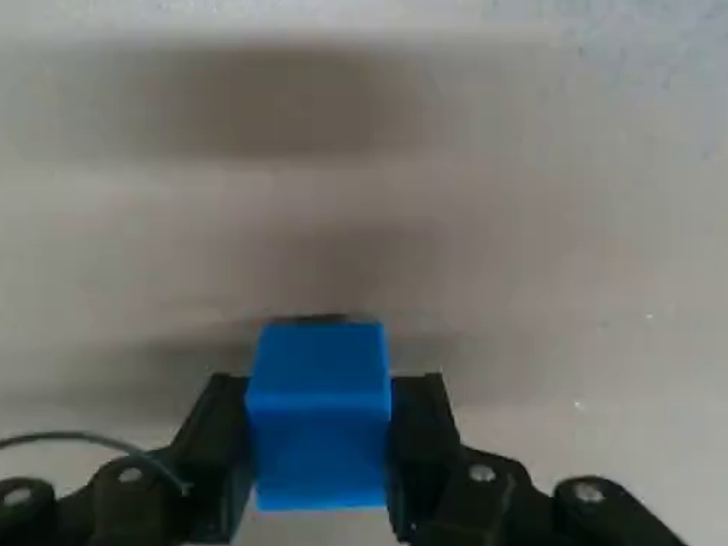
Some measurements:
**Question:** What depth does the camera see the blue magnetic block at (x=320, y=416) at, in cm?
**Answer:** approximately 12.5 cm

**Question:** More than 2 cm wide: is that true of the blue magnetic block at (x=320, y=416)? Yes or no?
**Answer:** yes

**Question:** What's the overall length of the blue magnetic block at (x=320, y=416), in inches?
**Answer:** approximately 1.8 in

